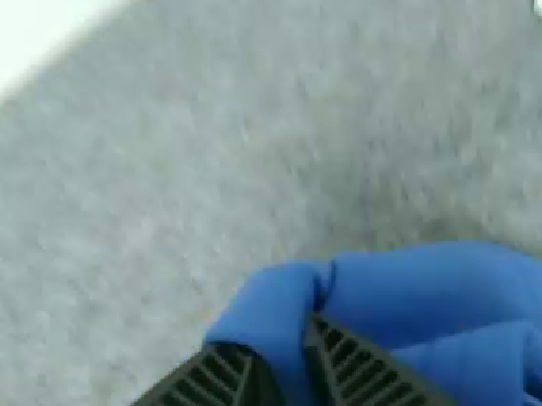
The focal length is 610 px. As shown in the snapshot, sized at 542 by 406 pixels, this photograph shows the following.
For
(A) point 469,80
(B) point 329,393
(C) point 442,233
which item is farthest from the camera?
(A) point 469,80

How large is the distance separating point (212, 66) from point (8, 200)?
6.10 inches

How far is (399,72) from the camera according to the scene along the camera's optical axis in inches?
14.77

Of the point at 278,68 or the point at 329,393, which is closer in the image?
the point at 329,393

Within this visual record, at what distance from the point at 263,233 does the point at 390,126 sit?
0.324 ft

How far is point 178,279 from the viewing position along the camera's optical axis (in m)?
0.350

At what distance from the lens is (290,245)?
34.1 centimetres

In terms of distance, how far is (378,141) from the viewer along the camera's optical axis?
357 millimetres

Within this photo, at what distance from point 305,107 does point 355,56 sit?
0.048 meters

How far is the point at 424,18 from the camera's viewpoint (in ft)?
1.275

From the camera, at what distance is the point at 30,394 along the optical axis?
13.45 inches

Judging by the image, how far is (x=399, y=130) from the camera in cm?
35.7

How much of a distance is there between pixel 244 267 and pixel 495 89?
0.179 m

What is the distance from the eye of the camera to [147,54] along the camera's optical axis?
0.433 m

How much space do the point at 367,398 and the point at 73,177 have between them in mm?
334

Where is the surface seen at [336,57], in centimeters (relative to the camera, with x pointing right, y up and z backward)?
(4.2, 9.3, -39.2)

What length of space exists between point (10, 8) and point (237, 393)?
15.52 inches

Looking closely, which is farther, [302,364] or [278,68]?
[278,68]

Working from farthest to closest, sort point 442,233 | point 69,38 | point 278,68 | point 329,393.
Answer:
point 69,38 → point 278,68 → point 442,233 → point 329,393

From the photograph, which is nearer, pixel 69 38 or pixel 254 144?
pixel 254 144

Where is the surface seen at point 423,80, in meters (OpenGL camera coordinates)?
(0.093, 0.075, -0.368)

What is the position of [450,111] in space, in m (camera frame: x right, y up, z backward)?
(0.105, 0.054, -0.354)

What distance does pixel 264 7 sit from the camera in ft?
1.397
